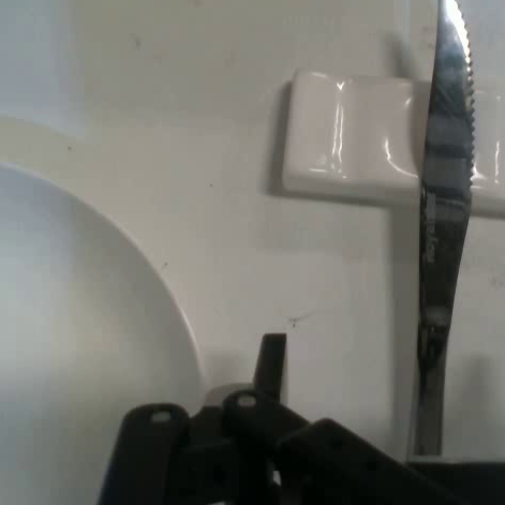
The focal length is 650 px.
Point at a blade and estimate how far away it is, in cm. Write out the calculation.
Location: (449, 145)
Edges: (420, 221), (466, 224)
Size in the image = √((466 - 420)² + (224 - 221)²) = 46 px
Actual size ≈ 1.5 cm
Depth = focal length · actual size / size in the image = 650 · 1.5 / 46 = 21.2 cm
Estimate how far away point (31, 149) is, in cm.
23.5
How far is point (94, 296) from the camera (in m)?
0.224
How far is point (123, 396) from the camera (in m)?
0.222
